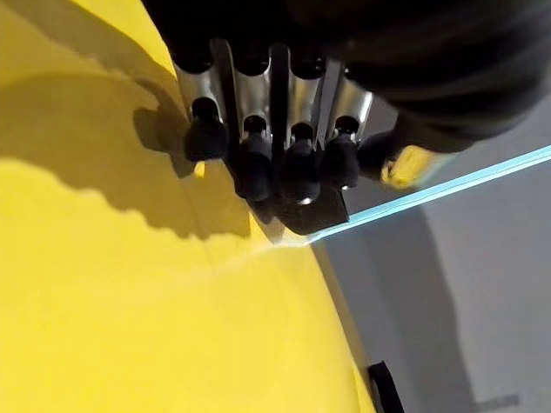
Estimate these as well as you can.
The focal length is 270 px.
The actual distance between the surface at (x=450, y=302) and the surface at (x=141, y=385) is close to 83.8 cm.
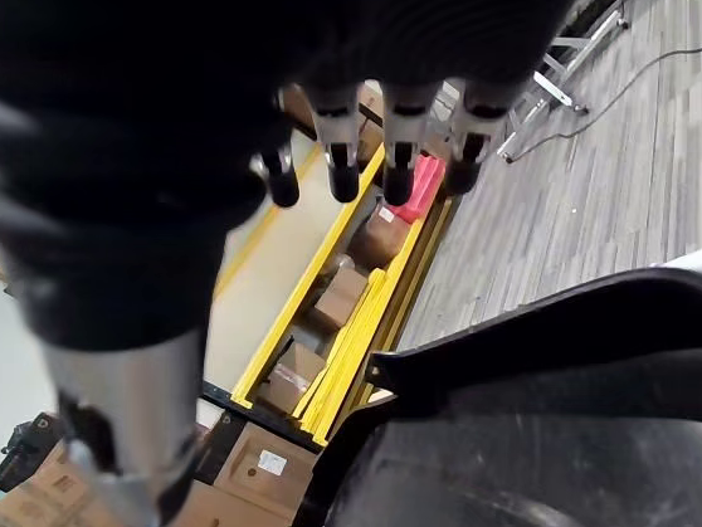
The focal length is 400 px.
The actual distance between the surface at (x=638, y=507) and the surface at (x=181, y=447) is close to 15.5 cm.
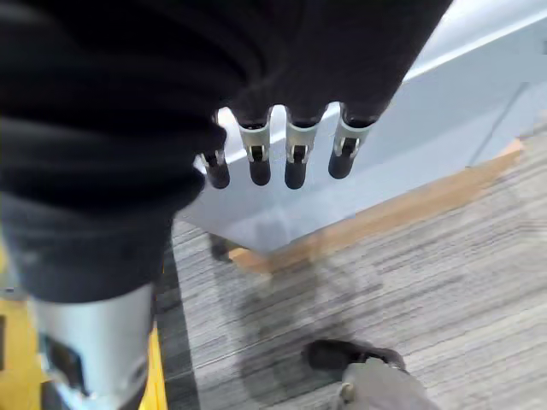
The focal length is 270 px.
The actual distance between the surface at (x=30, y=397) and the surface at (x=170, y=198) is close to 56.7 cm.
